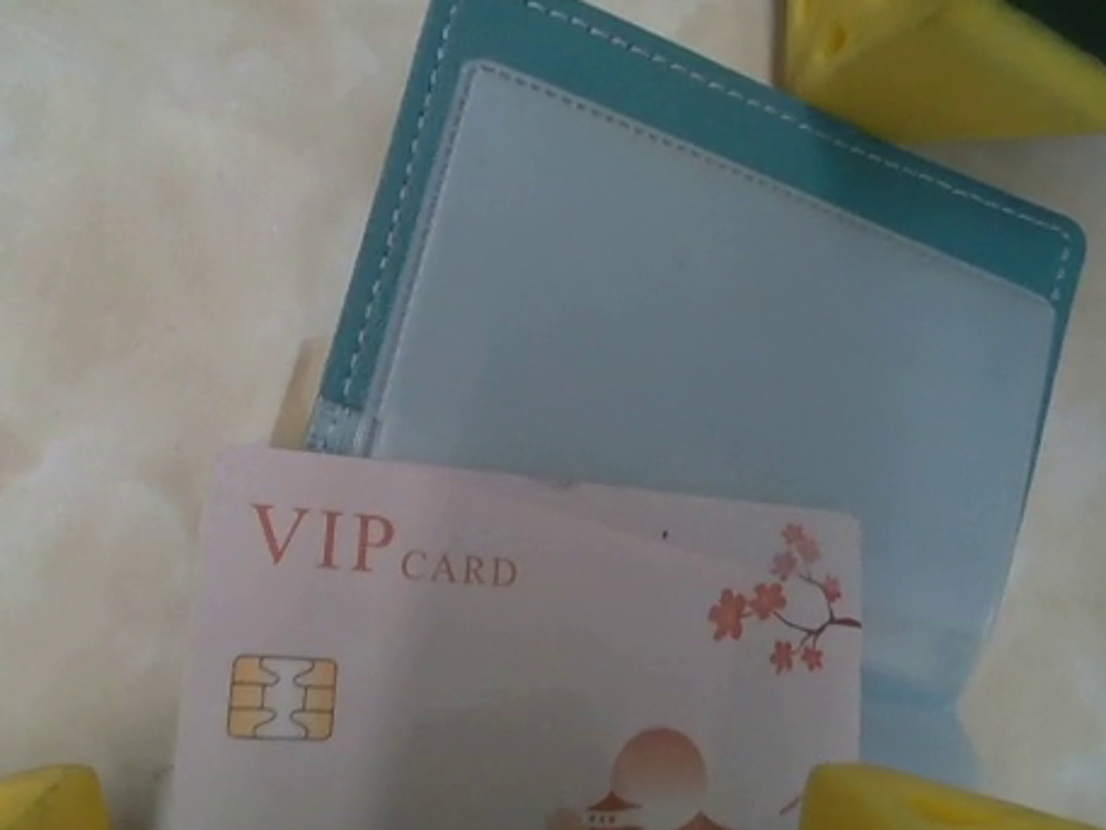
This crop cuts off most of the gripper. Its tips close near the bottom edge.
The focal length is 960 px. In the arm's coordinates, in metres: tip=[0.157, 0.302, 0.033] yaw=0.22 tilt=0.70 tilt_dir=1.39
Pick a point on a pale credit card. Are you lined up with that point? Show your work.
Pale credit card: pixel (499, 761)
Where the gripper would land if lowered straight down: (420, 795)
Gap right in the image ~ 0.010 m
Gap up in the image ~ 0.003 m
Image right, in the arm's axes = (cos(yaw), sin(yaw)) = (cos(0.22), sin(0.22)) = (0.976, 0.218)
Image up, in the arm's axes = (-sin(yaw), cos(yaw)) = (-0.218, 0.976)
Move = gap right * image right + gap up * image up = 0.010 * (0.976, 0.218) + 0.003 * (-0.218, 0.976) = (0.009, 0.005) m
Goal = tip + move = (0.157, 0.302) + (0.009, 0.005) = (0.166, 0.307) m
Length of the move = sqrt(0.009**2 + 0.005**2) = 0.010 m
Lined up (within 0.02 m)? 0.010 < 0.02, so yes
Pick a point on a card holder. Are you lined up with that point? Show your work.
Card holder: pixel (717, 323)
Where the gripper would land if lowered straight down: (420, 795)
Gap right in the image ~ 0.041 m
Gap up in the image ~ 0.058 m
Image right, in the arm's axes = (cos(yaw), sin(yaw)) = (cos(0.22), sin(0.22)) = (0.976, 0.218)
Image up, in the arm's axes = (-sin(yaw), cos(yaw)) = (-0.218, 0.976)
Move = gap right * image right + gap up * image up = 0.041 * (0.976, 0.218) + 0.058 * (-0.218, 0.976) = (0.027, 0.066) m
Goal = tip + move = (0.157, 0.302) + (0.027, 0.066) = (0.184, 0.368) m
Length of the move = sqrt(0.027**2 + 0.066**2) = 0.071 m
Lined up (within 0.02 m)? 0.071 >= 0.02, so no
